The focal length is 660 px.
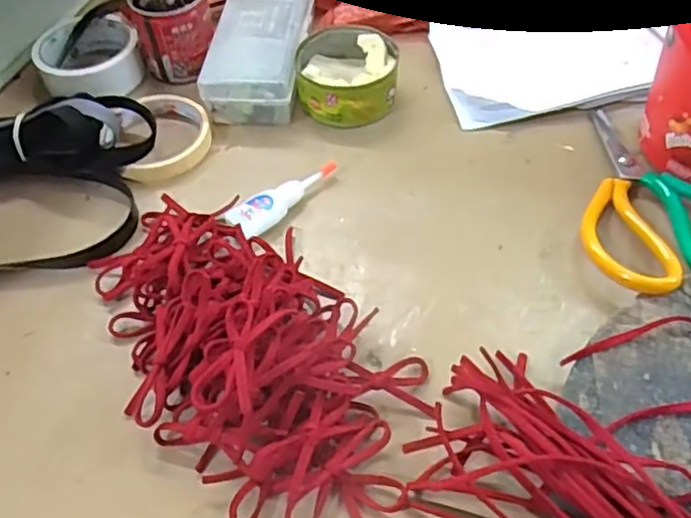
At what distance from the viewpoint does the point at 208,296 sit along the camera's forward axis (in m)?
0.395

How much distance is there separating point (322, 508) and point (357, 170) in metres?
0.256

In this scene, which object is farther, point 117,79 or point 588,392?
point 117,79

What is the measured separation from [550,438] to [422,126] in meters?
0.281

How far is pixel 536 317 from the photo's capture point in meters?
0.409

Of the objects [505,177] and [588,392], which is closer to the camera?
[588,392]

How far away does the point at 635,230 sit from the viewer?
16.79 inches

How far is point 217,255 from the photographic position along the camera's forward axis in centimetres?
43.5

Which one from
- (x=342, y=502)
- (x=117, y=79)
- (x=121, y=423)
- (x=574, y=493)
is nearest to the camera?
(x=574, y=493)

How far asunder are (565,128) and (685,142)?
90 mm

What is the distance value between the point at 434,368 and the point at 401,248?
0.094 meters

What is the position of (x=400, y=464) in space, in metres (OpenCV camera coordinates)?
(0.030, 0.112, 0.358)

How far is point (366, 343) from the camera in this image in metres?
0.410

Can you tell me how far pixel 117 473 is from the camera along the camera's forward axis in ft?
1.195

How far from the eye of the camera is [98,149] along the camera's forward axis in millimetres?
496

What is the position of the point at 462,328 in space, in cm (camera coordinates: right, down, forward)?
(7.3, 4.4, 41.0)

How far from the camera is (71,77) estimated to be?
1.786 feet

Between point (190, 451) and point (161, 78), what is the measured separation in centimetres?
34.0

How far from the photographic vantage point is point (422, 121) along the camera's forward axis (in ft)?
1.724

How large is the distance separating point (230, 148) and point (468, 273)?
0.214 meters

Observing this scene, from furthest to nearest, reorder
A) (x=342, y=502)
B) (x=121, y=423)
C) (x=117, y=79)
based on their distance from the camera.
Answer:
(x=117, y=79) → (x=121, y=423) → (x=342, y=502)

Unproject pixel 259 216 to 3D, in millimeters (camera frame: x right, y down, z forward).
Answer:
(-60, -30, 459)

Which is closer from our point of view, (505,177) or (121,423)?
(121,423)
